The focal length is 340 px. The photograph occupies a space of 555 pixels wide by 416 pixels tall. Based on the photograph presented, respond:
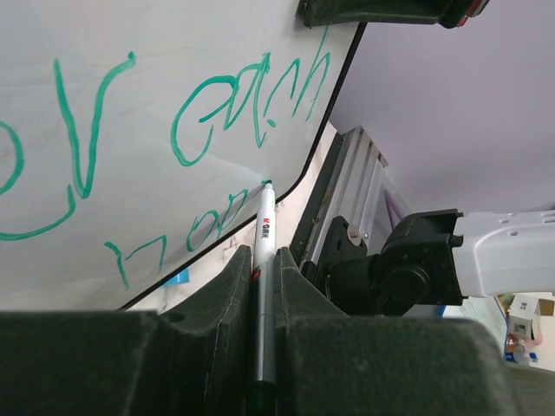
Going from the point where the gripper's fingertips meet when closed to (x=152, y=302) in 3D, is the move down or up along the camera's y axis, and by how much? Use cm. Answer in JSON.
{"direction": "down", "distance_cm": 4.5}

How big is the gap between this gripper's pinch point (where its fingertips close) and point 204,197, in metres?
0.041

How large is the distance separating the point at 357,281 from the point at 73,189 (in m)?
0.287

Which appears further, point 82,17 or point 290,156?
point 290,156

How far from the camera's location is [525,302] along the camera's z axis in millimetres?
2024

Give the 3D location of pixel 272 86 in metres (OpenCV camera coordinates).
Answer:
(-0.003, -0.052, 0.140)

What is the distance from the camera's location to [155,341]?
4.1cm

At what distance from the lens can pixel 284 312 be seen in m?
0.081

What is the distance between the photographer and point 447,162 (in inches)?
22.35

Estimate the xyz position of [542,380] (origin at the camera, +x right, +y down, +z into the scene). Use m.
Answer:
(1.314, 0.845, 1.684)

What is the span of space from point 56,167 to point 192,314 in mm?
57

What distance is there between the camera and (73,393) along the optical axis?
0.029 metres

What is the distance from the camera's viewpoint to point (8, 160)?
82mm

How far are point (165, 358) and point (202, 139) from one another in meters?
0.099

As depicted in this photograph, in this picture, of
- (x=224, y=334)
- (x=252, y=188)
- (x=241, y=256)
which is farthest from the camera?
(x=252, y=188)

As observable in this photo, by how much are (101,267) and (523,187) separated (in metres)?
0.633

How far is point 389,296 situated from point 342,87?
36.0 centimetres

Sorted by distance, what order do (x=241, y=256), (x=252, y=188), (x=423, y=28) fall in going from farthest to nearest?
(x=423, y=28), (x=252, y=188), (x=241, y=256)

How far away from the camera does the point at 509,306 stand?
204.4 centimetres

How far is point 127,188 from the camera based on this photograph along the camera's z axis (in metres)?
0.119

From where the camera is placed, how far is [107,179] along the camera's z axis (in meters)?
0.109

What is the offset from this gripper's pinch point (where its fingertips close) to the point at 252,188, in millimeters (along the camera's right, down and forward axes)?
(-9, -32, 45)

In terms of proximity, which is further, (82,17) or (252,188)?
(252,188)

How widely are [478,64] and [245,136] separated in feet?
1.440

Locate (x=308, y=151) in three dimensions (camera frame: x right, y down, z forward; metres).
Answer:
(0.018, -0.039, 0.217)

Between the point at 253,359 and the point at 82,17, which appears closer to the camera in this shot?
the point at 82,17

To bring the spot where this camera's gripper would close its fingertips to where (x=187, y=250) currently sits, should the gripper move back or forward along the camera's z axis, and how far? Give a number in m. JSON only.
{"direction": "forward", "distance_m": 0.038}
